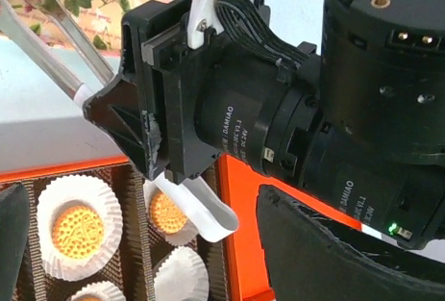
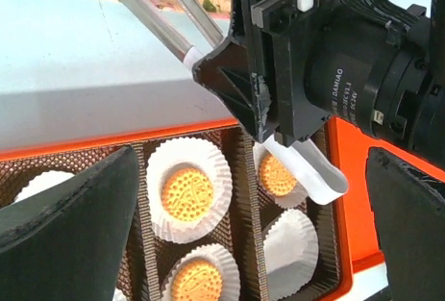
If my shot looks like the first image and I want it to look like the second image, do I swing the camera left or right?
Left
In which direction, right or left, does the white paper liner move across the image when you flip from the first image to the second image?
Right
